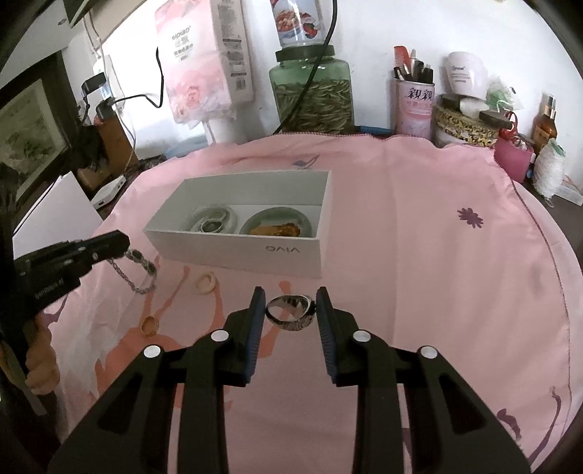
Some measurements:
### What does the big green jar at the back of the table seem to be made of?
It seems to be made of glass or clear plastic.

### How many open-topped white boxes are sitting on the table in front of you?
There is one open-topped white box on the table.

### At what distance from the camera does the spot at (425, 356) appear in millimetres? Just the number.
61

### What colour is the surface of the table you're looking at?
Mostly pink

